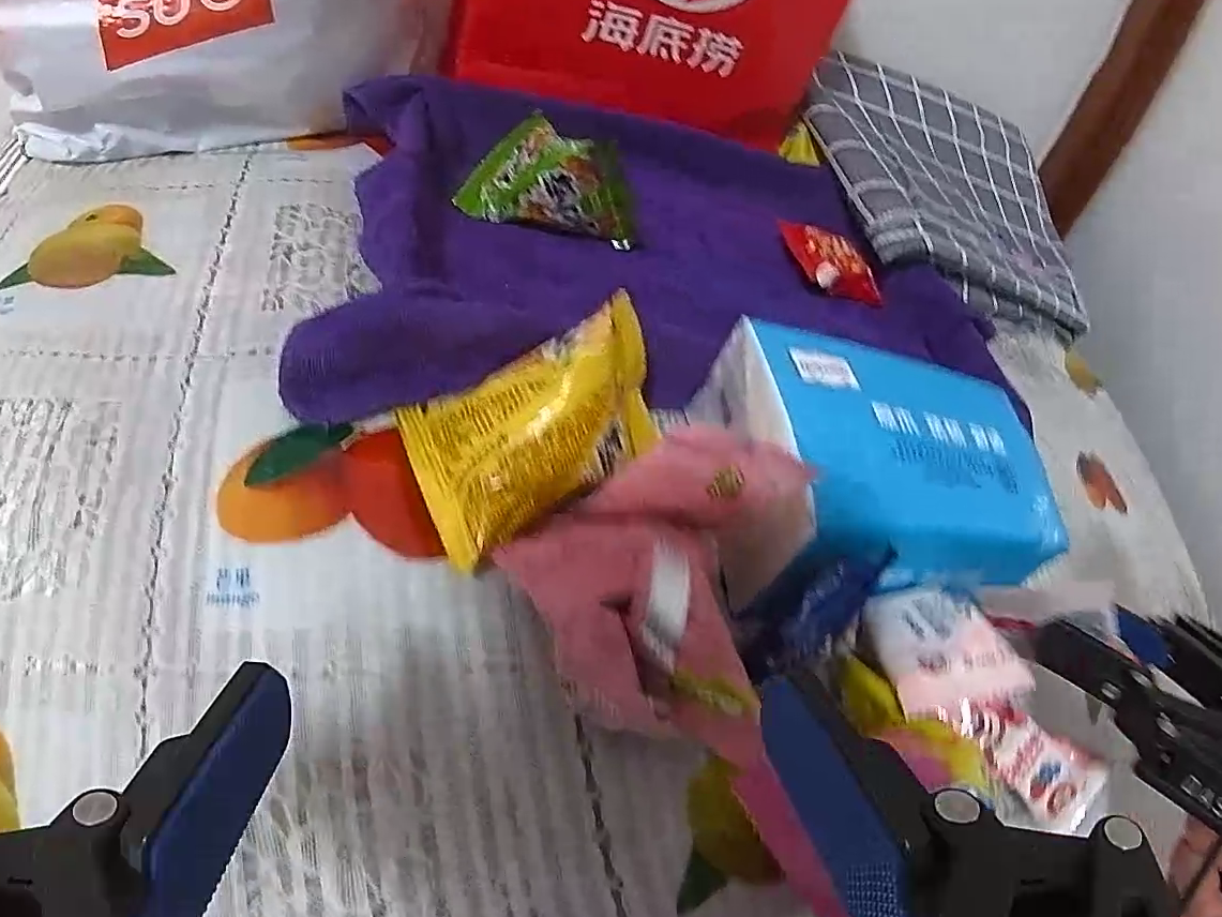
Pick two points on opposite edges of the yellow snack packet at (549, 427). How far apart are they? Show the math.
Actual size ~ 7.6 cm
Edges: (423, 495), (642, 378)
Apparent size = sqrt((642 - 423)**2 + (495 - 378)**2) = 248 px
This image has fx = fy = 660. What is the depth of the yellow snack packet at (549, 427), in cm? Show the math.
Distance from the camera = focal length * actual size / apparent size = 660 * 7.6 / 248 = 20.2 cm
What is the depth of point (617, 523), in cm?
17.1
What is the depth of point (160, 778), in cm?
7.3
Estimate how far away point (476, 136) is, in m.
0.330
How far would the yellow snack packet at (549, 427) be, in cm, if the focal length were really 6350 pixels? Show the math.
Distance from the camera = focal length * actual size / apparent size = 6350 * 7.6 / 248 = 194.6 cm
